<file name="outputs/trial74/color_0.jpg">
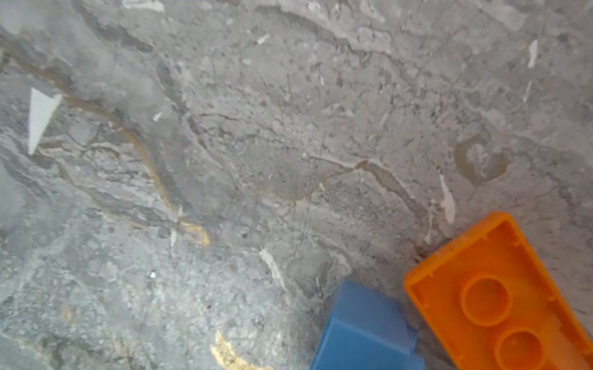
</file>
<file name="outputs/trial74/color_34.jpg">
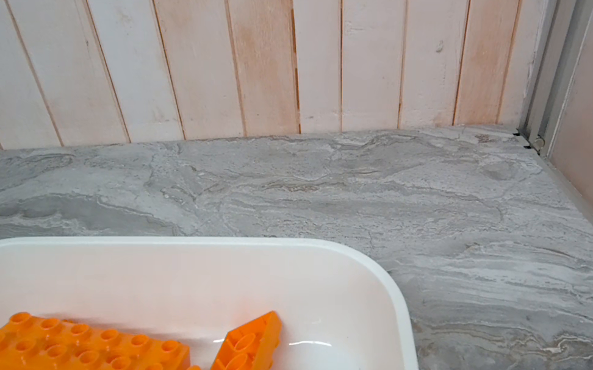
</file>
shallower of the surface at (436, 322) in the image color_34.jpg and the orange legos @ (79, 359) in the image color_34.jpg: The orange legos @ (79, 359) in the image color_34.jpg.
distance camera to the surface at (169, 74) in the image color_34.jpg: 0.48 meters.
